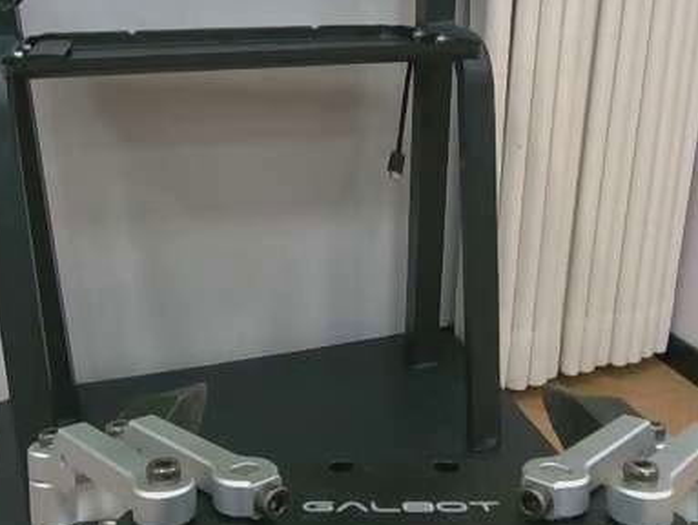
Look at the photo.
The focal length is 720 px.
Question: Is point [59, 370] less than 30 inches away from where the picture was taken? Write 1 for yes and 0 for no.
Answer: 0

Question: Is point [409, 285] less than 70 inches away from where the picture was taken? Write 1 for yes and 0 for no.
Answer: 1

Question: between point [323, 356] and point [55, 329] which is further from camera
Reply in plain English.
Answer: I think point [323, 356].

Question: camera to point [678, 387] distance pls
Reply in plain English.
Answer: 47.6 inches or so.

